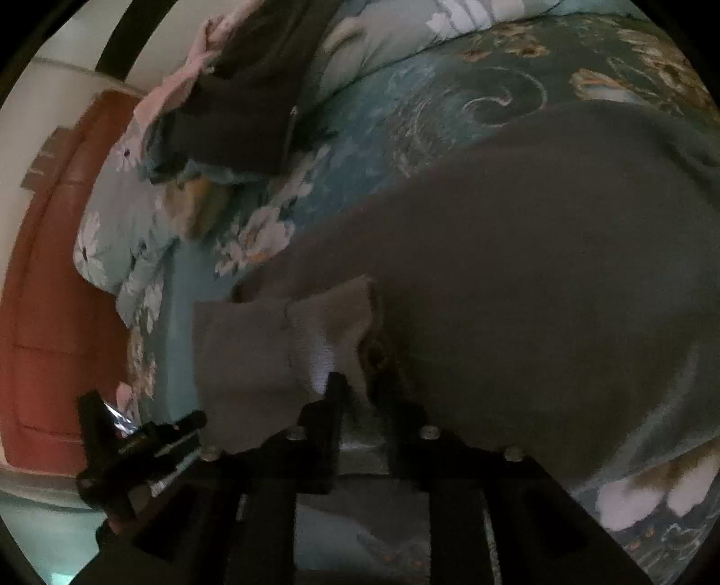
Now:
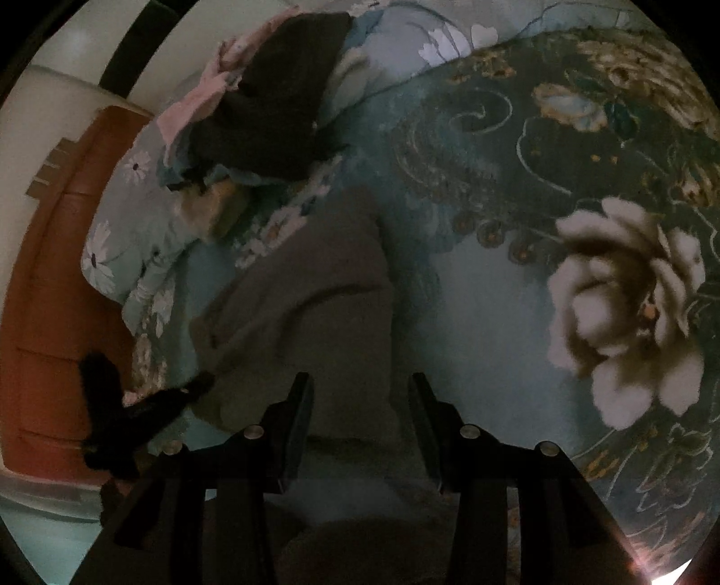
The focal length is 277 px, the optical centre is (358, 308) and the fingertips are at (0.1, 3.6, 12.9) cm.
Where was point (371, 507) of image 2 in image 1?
[343, 556]
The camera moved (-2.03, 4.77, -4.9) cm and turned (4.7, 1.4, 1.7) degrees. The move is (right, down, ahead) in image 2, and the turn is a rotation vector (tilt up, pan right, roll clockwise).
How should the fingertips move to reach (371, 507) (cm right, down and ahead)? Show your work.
Match in image 1: (343, 556)
Lens distortion: too large to triangulate
Depth ~ 19.1 cm
Right of the camera ~ 1.1 cm
Down from the camera ~ 17.0 cm
From the fingertips = (right, down, depth) - fingertips = (1.1, 17.0, 19.1) - (0.1, 3.6, 12.9) = (1.0, 13.4, 6.2) cm
Between the fingers? no
